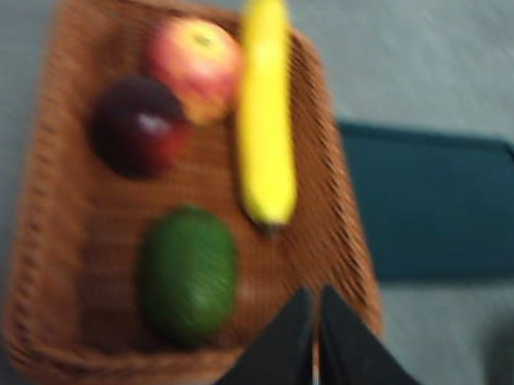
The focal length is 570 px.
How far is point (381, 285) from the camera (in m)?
0.423
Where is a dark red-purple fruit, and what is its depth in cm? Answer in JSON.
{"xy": [137, 125], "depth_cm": 35.1}
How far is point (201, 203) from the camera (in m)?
0.399
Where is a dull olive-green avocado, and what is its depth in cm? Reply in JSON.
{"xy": [189, 274], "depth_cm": 30.5}
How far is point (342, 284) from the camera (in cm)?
35.2
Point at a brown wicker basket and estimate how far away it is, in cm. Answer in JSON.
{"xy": [58, 280], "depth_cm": 30.2}
